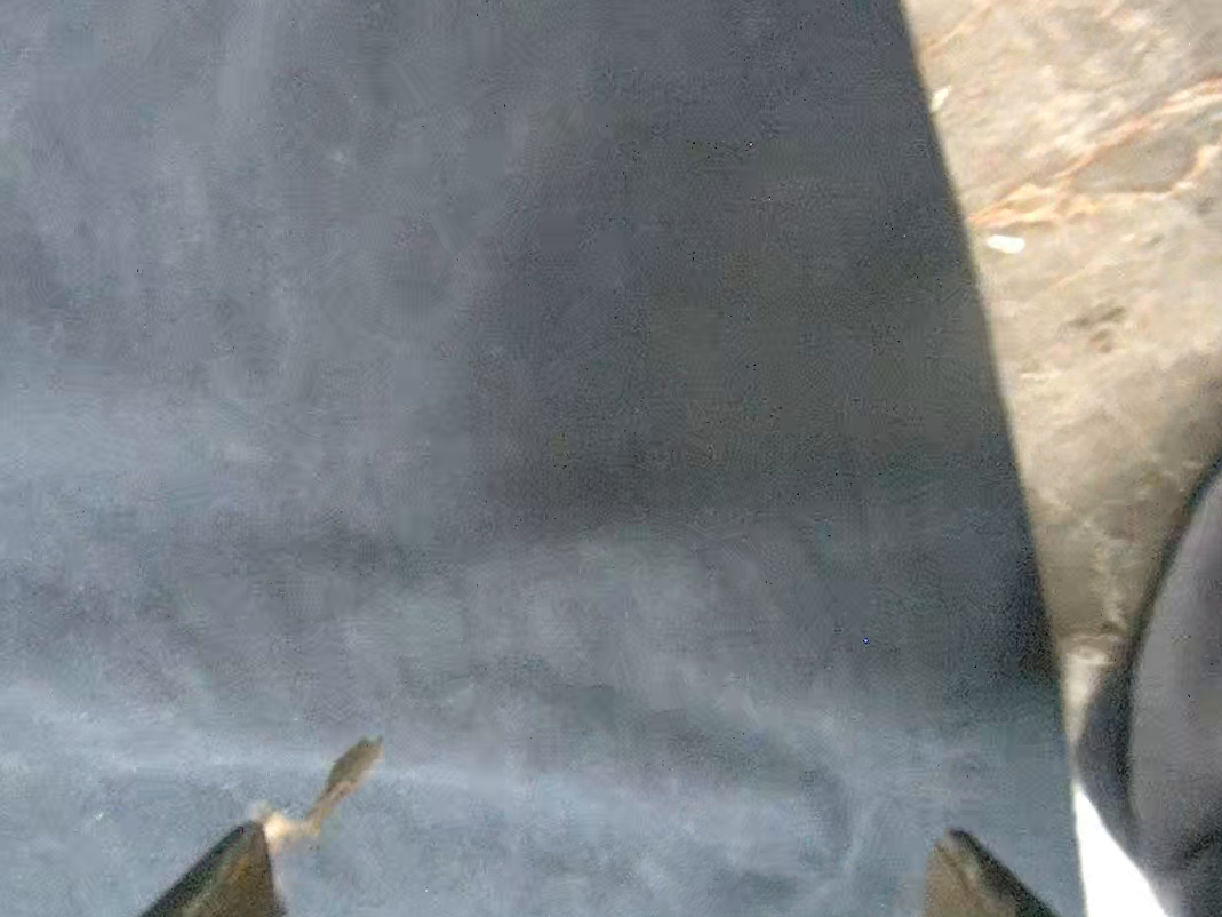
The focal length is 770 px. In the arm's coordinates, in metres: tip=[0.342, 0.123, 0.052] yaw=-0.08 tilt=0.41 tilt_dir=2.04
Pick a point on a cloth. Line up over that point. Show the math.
Cloth: at (265, 307)
Spot straight below the gripper: (655, 703)
Gap right in the picture ≈ -0.067 m
Gap up in the picture ≈ 0.065 m
Picture right, in the arm's axes = (cos(yaw), sin(yaw)) = (cos(-0.08), sin(-0.08)) = (0.997, -0.080)
Picture up, in the arm's axes = (-sin(yaw), cos(yaw)) = (0.080, 0.997)
Move = gap right * picture right + gap up * picture up = -0.067 * (0.997, -0.080) + 0.065 * (0.080, 0.997) = (-0.062, 0.070) m
Goal = tip + move = (0.342, 0.123) + (-0.062, 0.070) = (0.280, 0.193) m
Distance to move = sqrt((-0.062)^2 + 0.070^2) = 0.094 m
Lined up already (within 0.02 m)? 0.094 >= 0.02, so no
